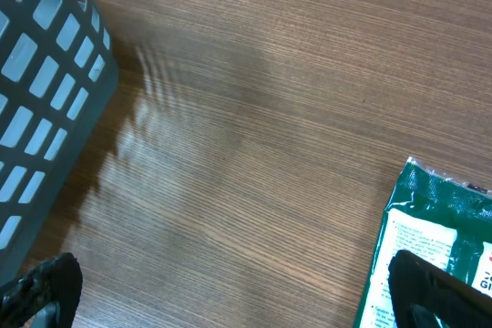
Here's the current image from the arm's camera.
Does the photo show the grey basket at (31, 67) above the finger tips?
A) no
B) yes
B) yes
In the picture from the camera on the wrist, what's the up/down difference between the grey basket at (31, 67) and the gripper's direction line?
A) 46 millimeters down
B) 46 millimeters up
B) 46 millimeters up
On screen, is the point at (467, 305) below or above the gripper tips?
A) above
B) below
B) below
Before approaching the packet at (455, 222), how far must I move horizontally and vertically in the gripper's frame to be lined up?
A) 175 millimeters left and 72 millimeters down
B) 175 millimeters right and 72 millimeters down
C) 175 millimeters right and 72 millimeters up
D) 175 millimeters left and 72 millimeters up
B) 175 millimeters right and 72 millimeters down
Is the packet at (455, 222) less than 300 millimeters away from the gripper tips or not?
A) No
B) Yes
B) Yes
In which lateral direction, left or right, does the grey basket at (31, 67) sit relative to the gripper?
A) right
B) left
B) left
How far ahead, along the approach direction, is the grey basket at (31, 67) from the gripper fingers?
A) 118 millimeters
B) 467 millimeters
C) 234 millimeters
A) 118 millimeters
